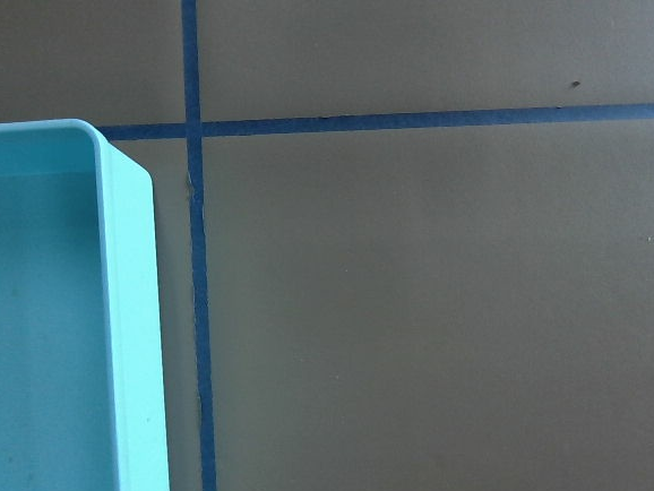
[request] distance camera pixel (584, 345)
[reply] 14.4 inches
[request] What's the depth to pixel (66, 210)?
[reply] 13.9 inches
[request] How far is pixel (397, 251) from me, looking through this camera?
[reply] 14.3 inches
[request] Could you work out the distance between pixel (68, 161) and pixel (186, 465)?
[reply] 8.6 inches
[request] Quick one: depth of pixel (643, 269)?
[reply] 14.4 inches
